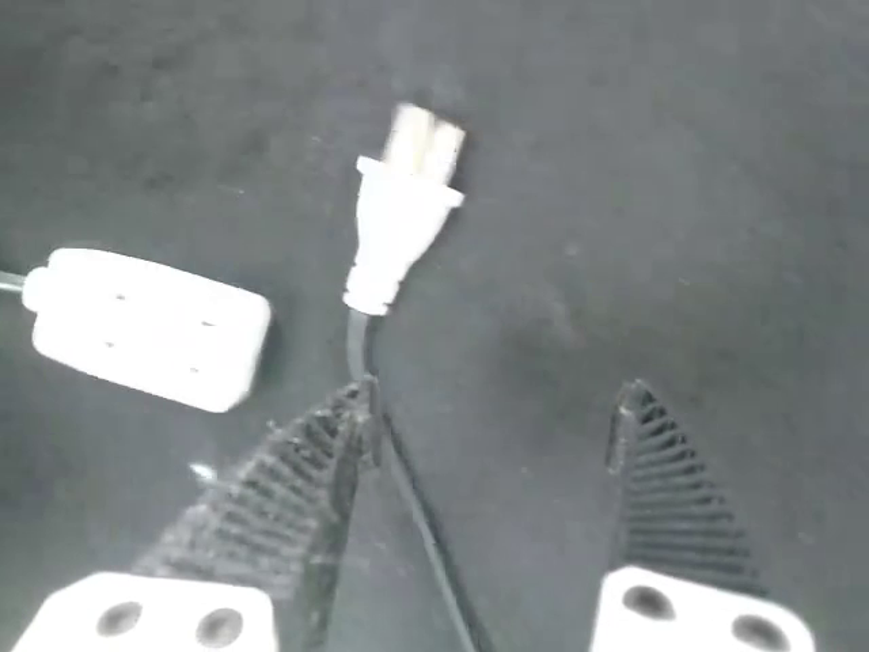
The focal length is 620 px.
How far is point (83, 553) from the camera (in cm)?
17.0
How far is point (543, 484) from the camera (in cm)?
17.4
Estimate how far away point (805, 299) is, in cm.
17.5
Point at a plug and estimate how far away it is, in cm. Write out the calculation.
Pixel: (401, 218)
Edge pixels: (352, 265), (449, 122)
Apparent span = √((449 - 352)² + (265 - 122)²) = 173 px
True span ≈ 4.6 cm
Depth = focal length × true span / apparent span = 620 × 4.6 / 173 = 16.5 cm
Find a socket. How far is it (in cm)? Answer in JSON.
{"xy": [150, 347], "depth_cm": 15.7}
